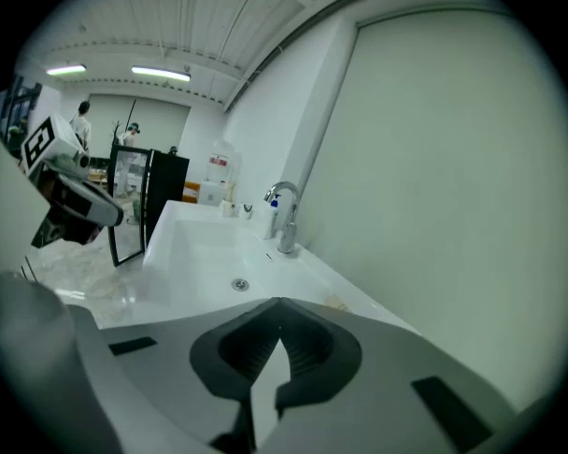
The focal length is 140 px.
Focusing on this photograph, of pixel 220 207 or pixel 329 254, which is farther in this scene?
pixel 220 207

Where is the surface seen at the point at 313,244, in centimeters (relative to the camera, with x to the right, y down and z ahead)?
(14.7, 8.7, 69.5)

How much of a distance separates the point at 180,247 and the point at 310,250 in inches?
22.87

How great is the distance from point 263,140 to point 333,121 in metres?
0.514

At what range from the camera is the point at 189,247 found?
21.77 inches

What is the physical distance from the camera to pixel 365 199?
511mm

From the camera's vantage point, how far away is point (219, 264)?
0.552m

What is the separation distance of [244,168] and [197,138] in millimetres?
3318

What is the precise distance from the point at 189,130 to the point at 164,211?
13.114 ft

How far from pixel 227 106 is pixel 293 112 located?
358.0 cm

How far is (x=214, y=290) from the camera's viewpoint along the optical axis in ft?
1.427

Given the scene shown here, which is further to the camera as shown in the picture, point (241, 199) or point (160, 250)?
point (241, 199)

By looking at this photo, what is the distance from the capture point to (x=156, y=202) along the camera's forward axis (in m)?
1.062

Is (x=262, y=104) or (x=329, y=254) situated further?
(x=262, y=104)

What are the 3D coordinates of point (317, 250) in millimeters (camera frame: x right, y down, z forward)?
(161, 116, 671)

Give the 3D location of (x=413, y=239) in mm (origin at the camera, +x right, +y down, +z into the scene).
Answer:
(423, 42, 366)

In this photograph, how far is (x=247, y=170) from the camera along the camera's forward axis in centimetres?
111.6

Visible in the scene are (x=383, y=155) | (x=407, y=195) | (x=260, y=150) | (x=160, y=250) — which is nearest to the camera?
(x=160, y=250)

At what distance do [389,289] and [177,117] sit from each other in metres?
5.018

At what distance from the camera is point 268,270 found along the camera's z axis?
20.02 inches

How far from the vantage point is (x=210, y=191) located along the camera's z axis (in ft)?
4.525

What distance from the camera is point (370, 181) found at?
1.637 feet

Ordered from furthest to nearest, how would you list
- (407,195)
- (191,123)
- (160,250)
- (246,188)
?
(191,123), (246,188), (407,195), (160,250)
